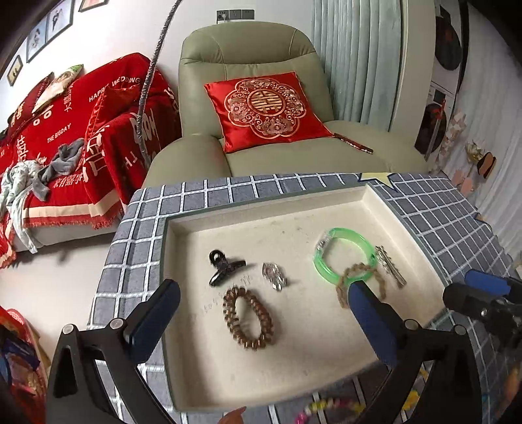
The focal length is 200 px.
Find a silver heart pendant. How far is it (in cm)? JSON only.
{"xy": [274, 277], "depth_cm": 19.9}
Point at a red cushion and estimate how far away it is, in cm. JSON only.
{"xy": [264, 108], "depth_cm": 65.5}
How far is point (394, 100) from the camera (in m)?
0.700
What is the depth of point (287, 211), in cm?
26.9
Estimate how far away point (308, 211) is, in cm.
27.7
